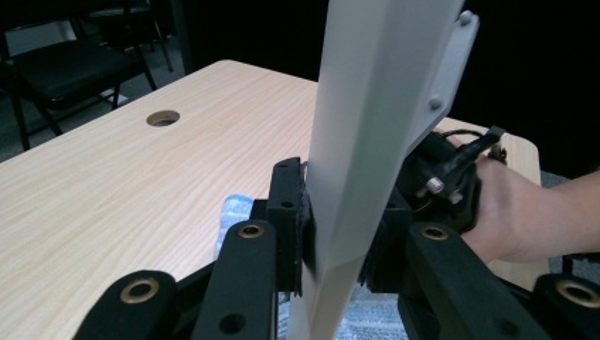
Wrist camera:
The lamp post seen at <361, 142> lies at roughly 5.4 cm from the camera.
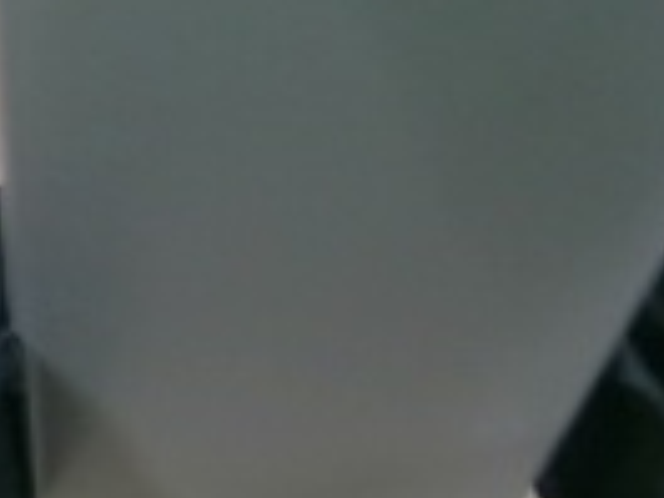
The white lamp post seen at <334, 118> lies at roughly 6.2 cm from the camera.
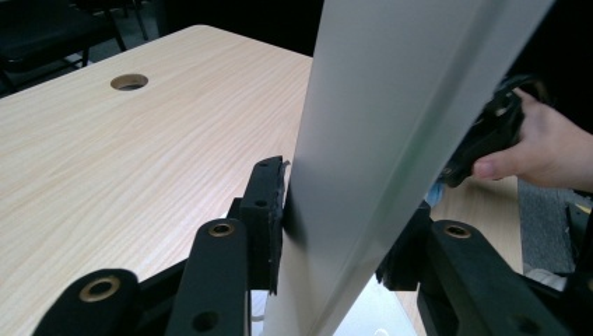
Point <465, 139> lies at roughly 24.5 cm from the camera.
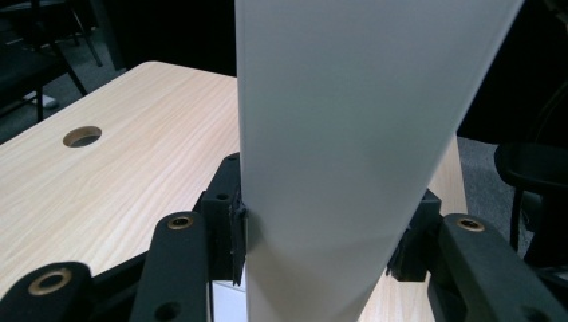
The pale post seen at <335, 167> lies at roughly 6.5 cm from the camera.
